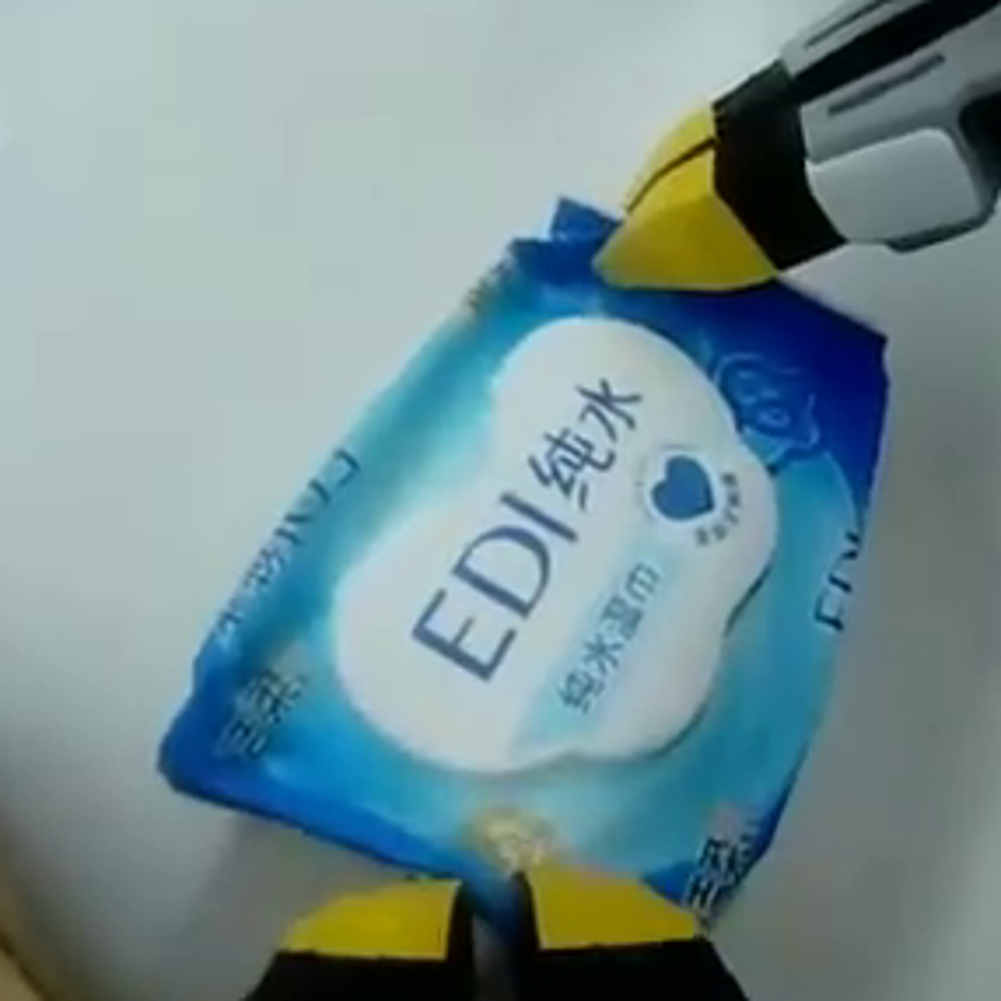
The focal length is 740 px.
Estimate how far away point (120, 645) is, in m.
0.172
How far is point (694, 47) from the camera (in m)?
0.295
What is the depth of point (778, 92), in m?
0.136
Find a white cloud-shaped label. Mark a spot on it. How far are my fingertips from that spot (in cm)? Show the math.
Where the fingertips would meet: pixel (481, 827), depth ≈ 12.4 cm
White cloud-shaped label: pixel (533, 617), depth ≈ 14.3 cm
Forward = object depth - fingertip depth = 14.3 - 12.4 = 1.9 cm
Right of the fingertips ≈ 1.0 cm
Down from the fingertips ≈ -3.6 cm
Straight-line distance = √(forward² + right² + down²) = √(1.9² + 1.0² + (-3.6)²) = 4.2 cm
